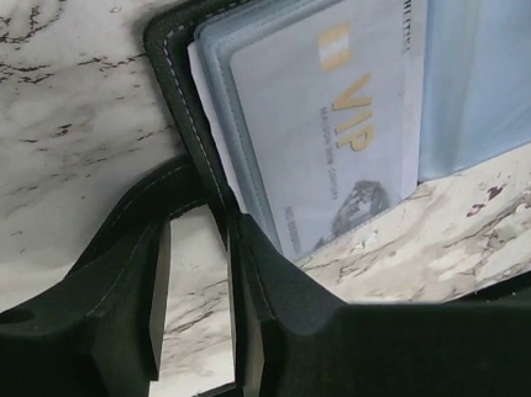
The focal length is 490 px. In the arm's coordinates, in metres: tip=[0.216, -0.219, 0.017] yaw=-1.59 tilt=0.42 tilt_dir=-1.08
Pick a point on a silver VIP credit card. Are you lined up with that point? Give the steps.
Silver VIP credit card: pixel (327, 126)
Going straight down, the gripper lands at: (191, 209)
Offset right in the image ≈ 0.036 m
Offset up in the image ≈ 0.033 m
Image right, in the arm's axes = (cos(yaw), sin(yaw)) = (cos(-1.59), sin(-1.59)) = (-0.019, -1.000)
Image up, in the arm's axes = (-sin(yaw), cos(yaw)) = (1.000, -0.019)
Move = offset right * image right + offset up * image up = 0.036 * (-0.019, -1.000) + 0.033 * (1.000, -0.019) = (0.032, -0.037) m
Target = tip + move = (0.216, -0.219) + (0.032, -0.037) = (0.248, -0.256) m
Length of the move = sqrt(0.032^2 + (-0.037)^2) = 0.049 m
Lined up (within 0.02 m)? 0.049 >= 0.02, so no
